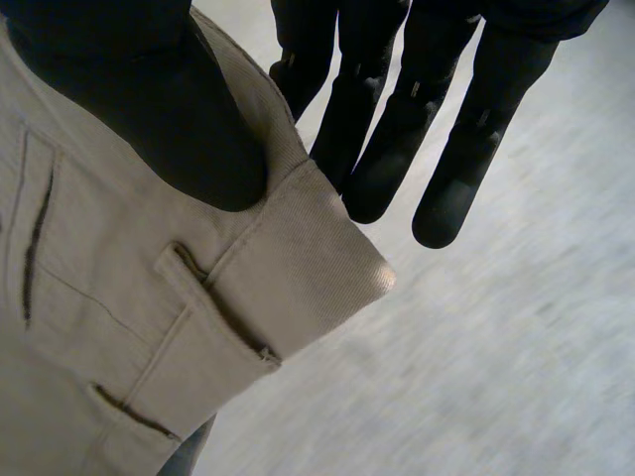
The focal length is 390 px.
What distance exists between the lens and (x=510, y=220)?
624 millimetres

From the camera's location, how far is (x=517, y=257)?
24.00 inches

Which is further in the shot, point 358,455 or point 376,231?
point 376,231

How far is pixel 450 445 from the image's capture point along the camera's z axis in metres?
0.535

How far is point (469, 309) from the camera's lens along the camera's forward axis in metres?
0.586

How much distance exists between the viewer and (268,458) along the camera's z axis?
0.509 metres

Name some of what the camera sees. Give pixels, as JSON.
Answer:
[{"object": "waistband", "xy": [288, 268]}]

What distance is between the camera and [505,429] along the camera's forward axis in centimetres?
54.5

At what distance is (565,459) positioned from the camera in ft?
1.768

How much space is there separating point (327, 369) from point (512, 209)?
38.7 centimetres

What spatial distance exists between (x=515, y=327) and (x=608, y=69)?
51.8 cm

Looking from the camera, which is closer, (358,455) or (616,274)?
(358,455)

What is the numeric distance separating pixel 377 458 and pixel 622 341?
41.0 cm

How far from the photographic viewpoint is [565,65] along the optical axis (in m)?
0.708

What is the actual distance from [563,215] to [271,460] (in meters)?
0.578

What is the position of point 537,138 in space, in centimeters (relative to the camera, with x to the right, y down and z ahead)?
(38.3, -16.5, 66.5)

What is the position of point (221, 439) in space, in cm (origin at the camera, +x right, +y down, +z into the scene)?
(-12.1, 27.0, 51.2)

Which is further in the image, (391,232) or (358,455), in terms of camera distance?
(391,232)
